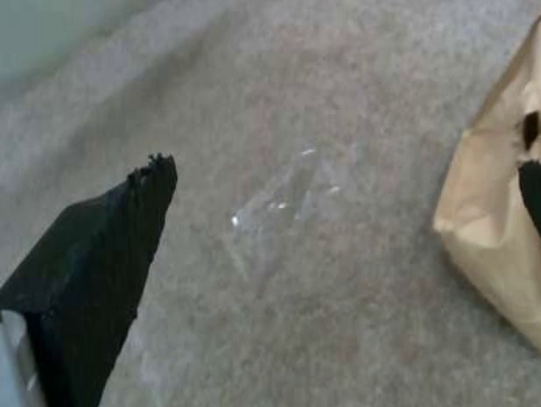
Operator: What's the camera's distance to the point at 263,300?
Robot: Roughly 27 cm.
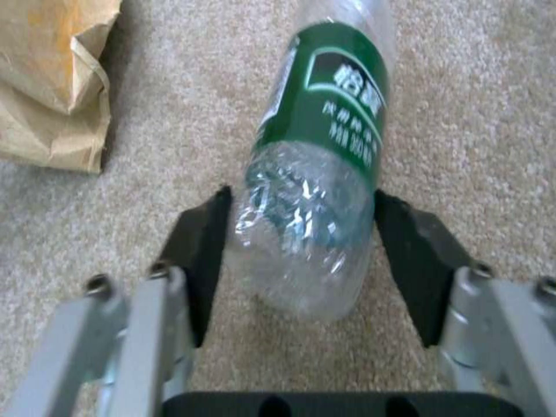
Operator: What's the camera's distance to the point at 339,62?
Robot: Roughly 12 cm.
